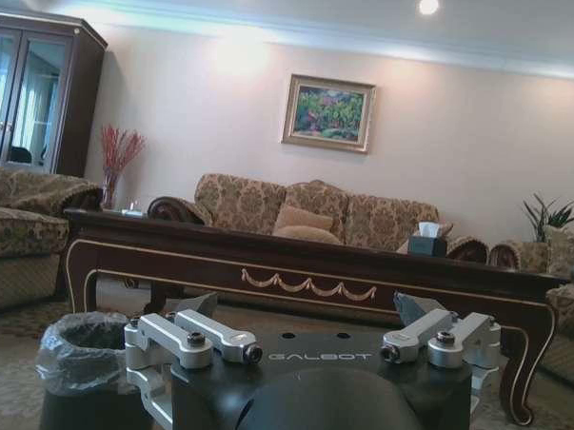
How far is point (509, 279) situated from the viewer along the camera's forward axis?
1.227 metres

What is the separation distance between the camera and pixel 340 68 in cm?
350.4

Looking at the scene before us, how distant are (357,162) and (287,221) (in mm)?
953

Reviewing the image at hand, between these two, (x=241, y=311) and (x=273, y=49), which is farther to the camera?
(x=273, y=49)

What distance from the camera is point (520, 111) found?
134.98 inches

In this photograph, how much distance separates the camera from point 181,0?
11.260 feet

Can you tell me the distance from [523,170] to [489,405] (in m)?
2.741

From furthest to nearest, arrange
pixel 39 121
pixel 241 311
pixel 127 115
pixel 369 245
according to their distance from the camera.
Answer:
pixel 127 115, pixel 39 121, pixel 369 245, pixel 241 311

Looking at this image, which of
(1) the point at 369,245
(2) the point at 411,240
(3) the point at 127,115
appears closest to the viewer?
(2) the point at 411,240

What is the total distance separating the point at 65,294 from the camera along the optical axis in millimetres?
1999

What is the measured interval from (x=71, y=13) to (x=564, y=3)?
14.056ft

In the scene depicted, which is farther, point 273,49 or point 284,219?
point 273,49

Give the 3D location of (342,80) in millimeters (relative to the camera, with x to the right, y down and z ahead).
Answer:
(515, -1259, 3466)

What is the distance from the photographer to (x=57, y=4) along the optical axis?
361.2 centimetres

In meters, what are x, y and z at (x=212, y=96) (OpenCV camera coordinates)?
(-0.701, -1.121, 3.515)

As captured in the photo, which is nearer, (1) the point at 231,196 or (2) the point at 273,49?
(1) the point at 231,196

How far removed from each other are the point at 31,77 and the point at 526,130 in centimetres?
444.6

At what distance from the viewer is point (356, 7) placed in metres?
3.179

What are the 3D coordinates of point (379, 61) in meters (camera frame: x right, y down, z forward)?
(0.872, -1.454, 3.499)

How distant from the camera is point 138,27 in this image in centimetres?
358.1

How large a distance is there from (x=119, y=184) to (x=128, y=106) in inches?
29.61

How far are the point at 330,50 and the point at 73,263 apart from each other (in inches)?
120.33

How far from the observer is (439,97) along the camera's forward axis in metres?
3.457
